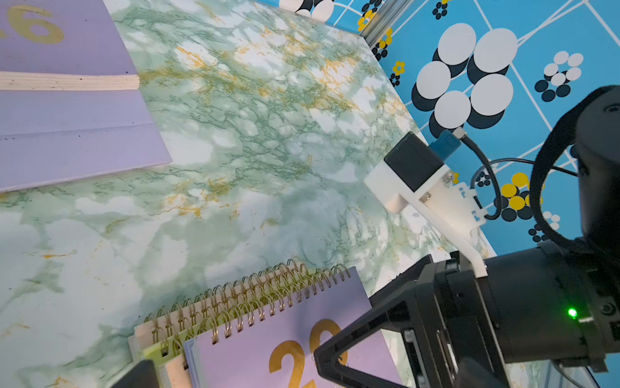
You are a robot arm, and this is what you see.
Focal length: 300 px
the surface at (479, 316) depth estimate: 14.8 centimeters
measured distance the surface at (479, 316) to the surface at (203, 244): 20.2 centimeters
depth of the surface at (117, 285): 20.2 centimeters
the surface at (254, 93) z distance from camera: 39.0 centimeters
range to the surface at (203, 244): 25.4 centimeters
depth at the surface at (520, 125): 64.0 centimeters
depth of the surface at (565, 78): 58.4 centimeters
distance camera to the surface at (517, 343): 16.0 centimeters
